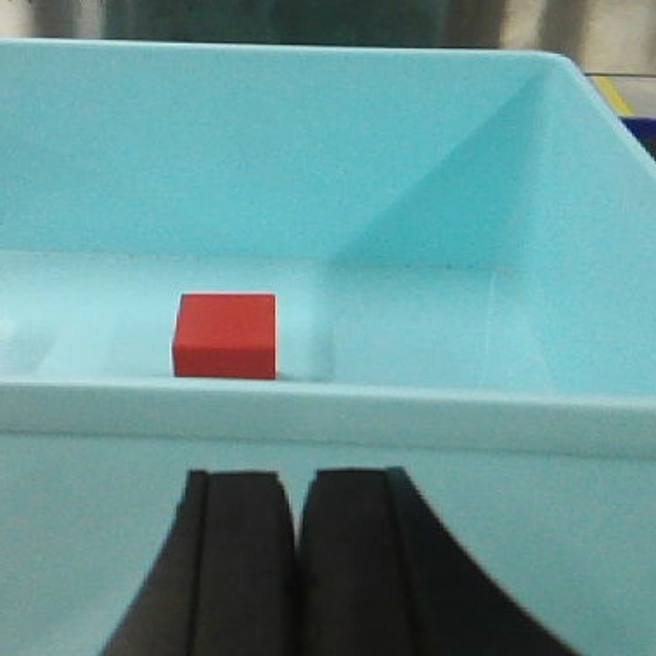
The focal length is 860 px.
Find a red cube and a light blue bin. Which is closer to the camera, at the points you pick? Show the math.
Red cube: pixel (227, 333), depth ≈ 29.6 cm
Light blue bin: pixel (520, 324), depth ≈ 37.3 cm
Comparison: 29.6 < 37.3
Answer: red cube
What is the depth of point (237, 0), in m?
0.518
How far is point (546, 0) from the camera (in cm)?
51.0
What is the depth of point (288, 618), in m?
0.084
